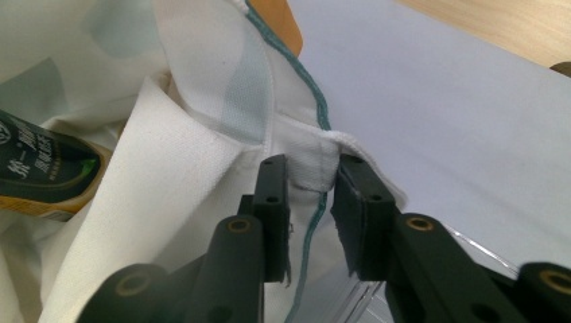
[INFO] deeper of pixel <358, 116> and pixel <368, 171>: Pixel <358, 116>.
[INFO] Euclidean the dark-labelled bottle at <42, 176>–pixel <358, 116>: 20.5 centimetres.
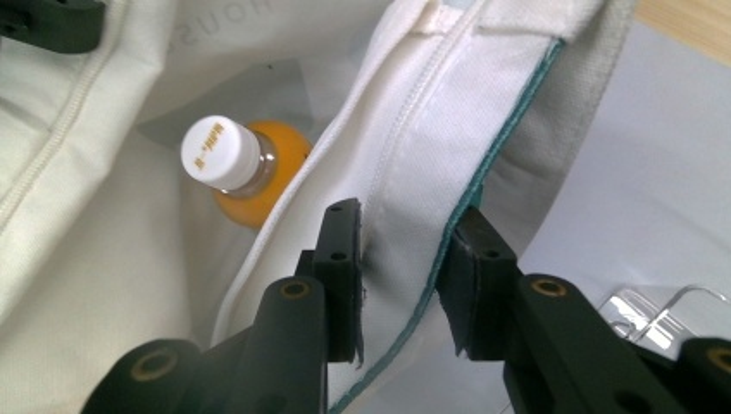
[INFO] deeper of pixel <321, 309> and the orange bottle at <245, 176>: The orange bottle at <245, 176>.
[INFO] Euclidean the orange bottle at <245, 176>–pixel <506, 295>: 12.4 centimetres.
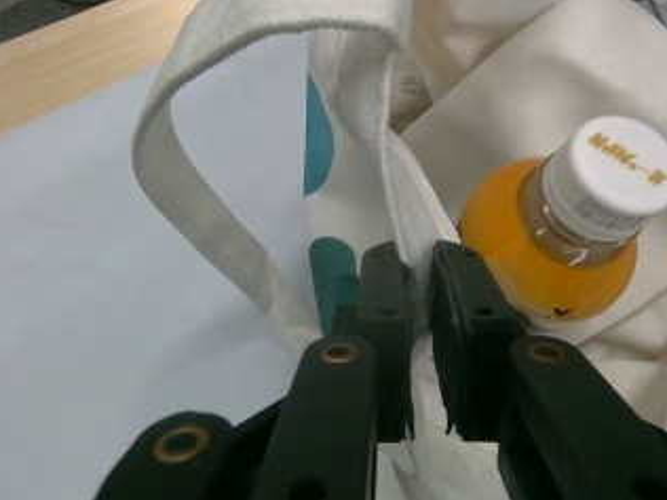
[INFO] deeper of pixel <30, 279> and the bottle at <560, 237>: Pixel <30, 279>.
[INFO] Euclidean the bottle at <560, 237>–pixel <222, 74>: 27.6 centimetres.
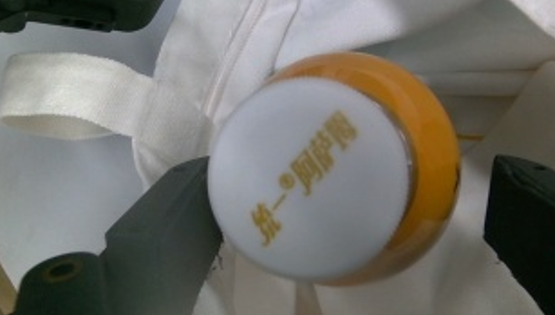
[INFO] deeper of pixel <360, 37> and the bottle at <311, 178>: Pixel <360, 37>.
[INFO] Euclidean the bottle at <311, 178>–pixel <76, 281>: 4.1 centimetres.
